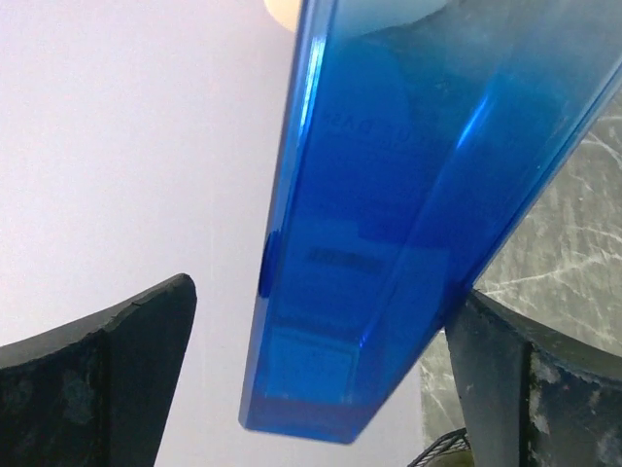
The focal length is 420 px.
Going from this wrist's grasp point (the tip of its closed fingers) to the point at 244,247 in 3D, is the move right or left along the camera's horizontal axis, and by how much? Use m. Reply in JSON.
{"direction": "left", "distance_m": 0.090}

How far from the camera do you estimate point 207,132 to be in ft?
1.841

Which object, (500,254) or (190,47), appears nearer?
(500,254)

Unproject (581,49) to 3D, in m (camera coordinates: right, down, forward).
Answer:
(0.047, -0.032, 0.069)

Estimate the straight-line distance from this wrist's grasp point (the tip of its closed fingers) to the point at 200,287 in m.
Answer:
0.422

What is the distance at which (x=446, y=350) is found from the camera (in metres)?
0.560

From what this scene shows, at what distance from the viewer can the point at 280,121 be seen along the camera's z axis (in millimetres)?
592

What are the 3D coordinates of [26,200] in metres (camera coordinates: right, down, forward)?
(-0.324, -0.037, 0.494)

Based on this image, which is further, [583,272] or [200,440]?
[200,440]

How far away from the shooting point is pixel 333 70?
0.248ft

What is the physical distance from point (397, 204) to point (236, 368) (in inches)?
19.82

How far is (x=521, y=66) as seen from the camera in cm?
7.2

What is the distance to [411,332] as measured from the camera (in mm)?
125

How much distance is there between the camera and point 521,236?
0.437 metres

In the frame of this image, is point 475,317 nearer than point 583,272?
Yes

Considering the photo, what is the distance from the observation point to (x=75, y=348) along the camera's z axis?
8.3 cm

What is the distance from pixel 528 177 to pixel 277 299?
71 millimetres

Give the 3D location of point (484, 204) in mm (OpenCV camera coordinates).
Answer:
(39, -6, 92)

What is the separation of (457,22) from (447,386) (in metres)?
0.567

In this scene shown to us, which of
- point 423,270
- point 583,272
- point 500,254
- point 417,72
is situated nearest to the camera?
point 417,72

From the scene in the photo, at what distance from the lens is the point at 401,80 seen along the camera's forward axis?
0.249 ft

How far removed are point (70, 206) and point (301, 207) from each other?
0.498 meters

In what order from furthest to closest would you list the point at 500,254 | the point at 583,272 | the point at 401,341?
the point at 500,254 > the point at 583,272 > the point at 401,341

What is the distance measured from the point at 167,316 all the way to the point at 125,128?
0.474 metres

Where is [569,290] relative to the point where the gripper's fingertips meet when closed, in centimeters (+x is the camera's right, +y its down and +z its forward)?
(24.3, 3.6, 23.3)

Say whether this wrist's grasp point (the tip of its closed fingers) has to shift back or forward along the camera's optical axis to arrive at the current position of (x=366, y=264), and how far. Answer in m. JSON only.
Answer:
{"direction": "back", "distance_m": 0.043}

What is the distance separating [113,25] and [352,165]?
0.571 m
